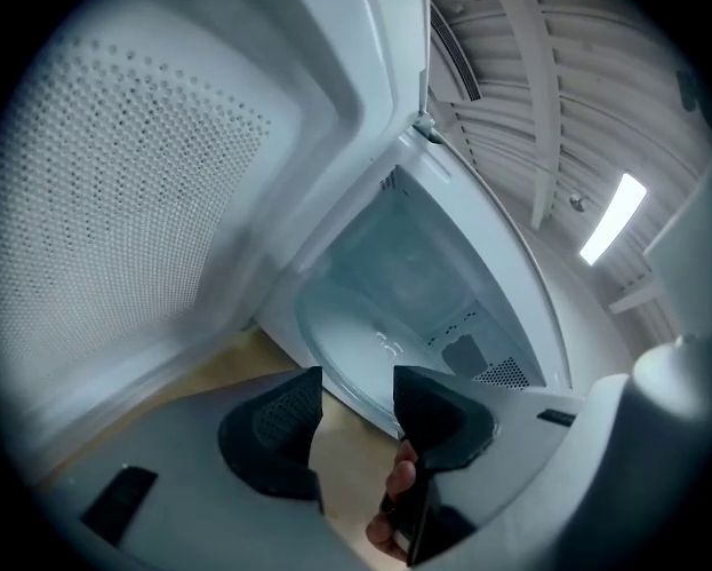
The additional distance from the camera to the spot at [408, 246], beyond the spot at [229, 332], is 0.226 meters.
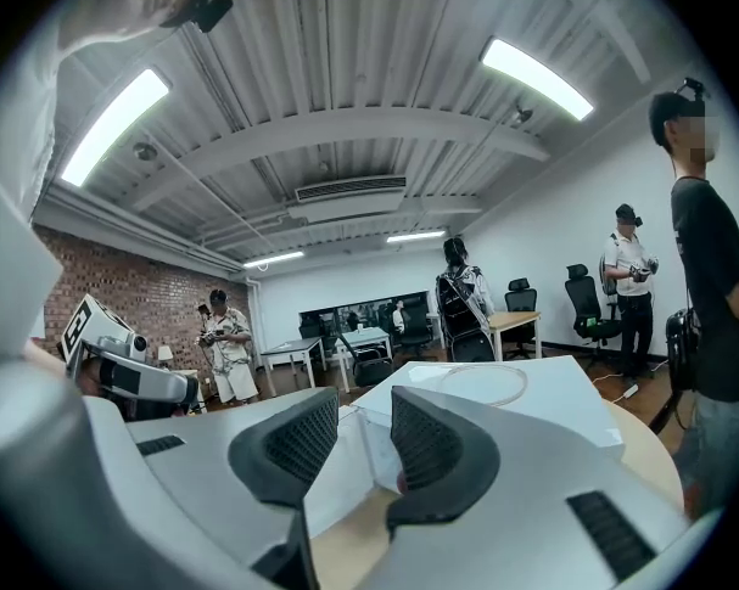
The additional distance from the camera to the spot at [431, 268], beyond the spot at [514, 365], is 4.273 meters.
